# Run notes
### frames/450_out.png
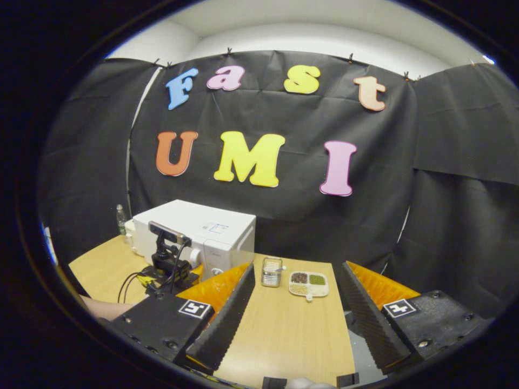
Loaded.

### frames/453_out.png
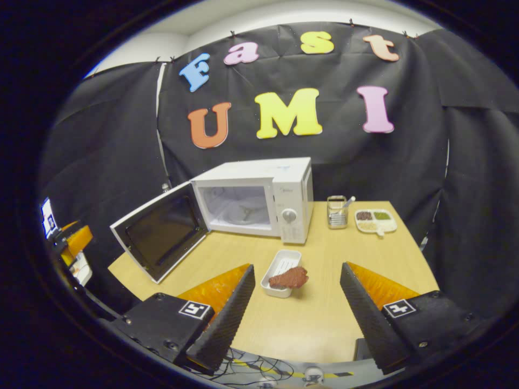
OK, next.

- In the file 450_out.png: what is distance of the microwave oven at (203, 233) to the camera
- The depth is 51.8 cm.
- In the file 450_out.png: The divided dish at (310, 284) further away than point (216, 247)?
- yes
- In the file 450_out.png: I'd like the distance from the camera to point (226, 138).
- I'd say 90.9 cm.
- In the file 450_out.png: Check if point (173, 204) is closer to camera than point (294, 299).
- no
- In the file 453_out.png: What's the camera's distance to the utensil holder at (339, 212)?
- Approximately 58.6 cm.
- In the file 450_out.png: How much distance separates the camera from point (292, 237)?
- The camera is 88.3 cm from point (292, 237).
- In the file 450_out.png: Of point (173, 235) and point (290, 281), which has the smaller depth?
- Point (173, 235), it seems.
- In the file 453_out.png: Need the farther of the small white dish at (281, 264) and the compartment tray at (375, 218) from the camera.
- The more distant is the compartment tray.
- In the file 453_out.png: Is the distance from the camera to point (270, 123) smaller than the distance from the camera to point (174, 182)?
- yes
